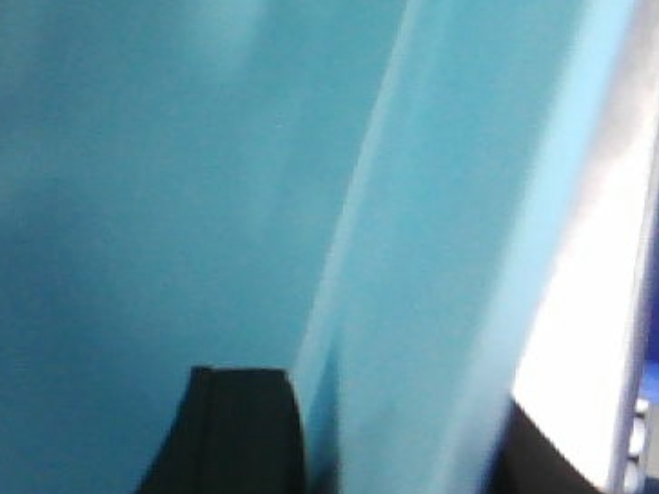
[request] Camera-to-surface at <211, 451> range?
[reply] 3.6 inches
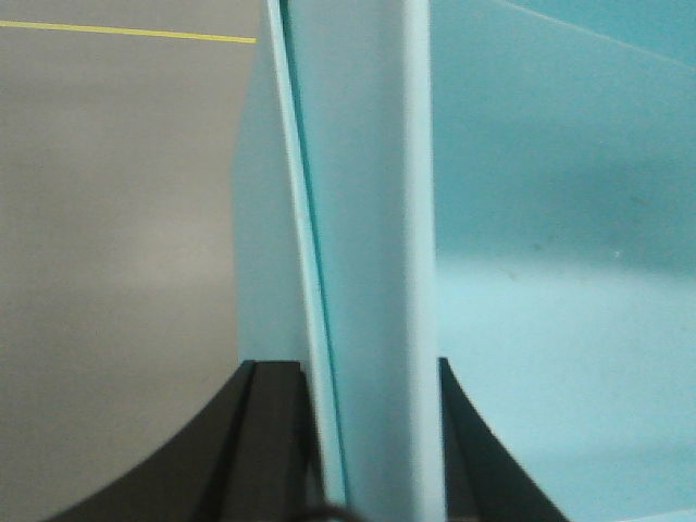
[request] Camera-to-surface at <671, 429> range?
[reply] 9.1 inches
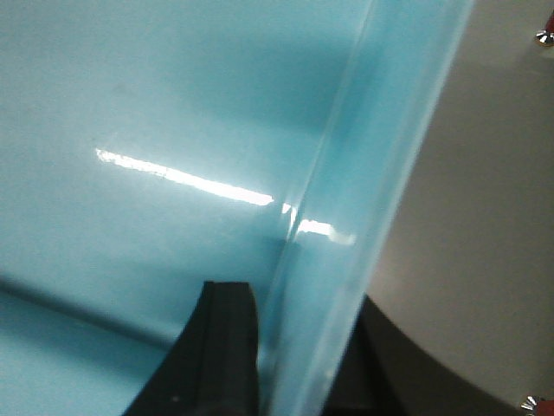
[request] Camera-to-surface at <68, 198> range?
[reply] 6.8 inches
